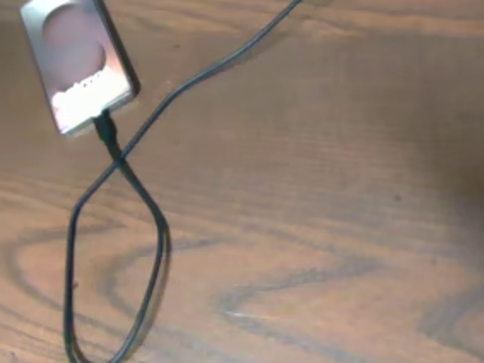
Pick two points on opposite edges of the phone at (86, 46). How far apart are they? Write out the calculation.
Real size: about 8.2 cm
Edges: (37, 68), (116, 34)
Apparent size = sqrt((116 - 37)^2 + (68 - 34)^2) = 86 px
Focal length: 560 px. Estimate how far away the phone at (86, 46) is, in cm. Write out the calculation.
Distance from the camera = focal length * real size / apparent size = 560 * 8.2 / 86 = 53.4 cm
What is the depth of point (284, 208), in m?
0.403
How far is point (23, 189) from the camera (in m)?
0.472
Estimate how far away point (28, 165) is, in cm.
48.0
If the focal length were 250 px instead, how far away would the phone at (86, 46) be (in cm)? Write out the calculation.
Distance from the camera = focal length * real size / apparent size = 250 * 8.2 / 86 = 23.8 cm
